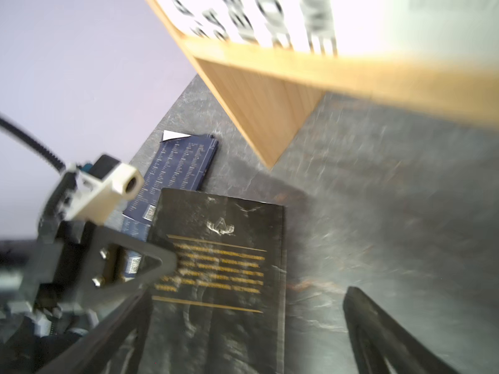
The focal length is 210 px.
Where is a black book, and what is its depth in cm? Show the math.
Location: (217, 326)
Edge pixels: (158, 280), (284, 288)
Size in the image = √((284 − 158)² + (288 − 280)²) = 126 px
True size ≈ 12.3 cm
Depth = focal length × true size ÷ size in the image = 210 × 12.3 ÷ 126 = 20.5 cm
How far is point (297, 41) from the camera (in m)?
0.102
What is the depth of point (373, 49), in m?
0.081
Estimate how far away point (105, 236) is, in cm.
19.4
